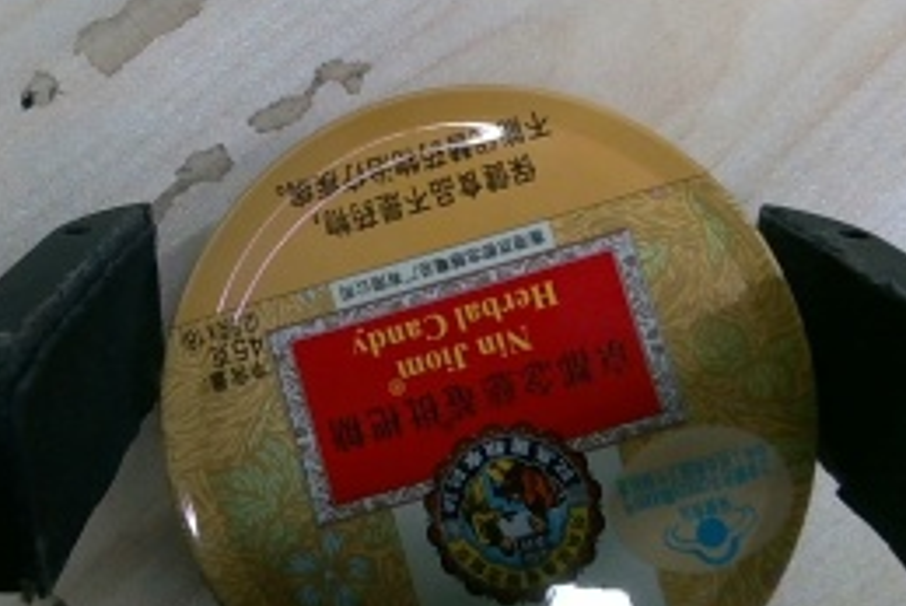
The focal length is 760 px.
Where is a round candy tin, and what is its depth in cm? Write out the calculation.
Position in the image: (491, 425)
Edges: (169, 353), (806, 353)
Size in the image = 806 - 169 = 637 px
Actual size ~ 6.5 cm
Distance = focal length * actual size / size in the image = 760 * 6.5 / 637 = 7.8 cm
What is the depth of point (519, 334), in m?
0.08
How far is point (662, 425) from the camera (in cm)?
8.0
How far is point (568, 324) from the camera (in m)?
0.08
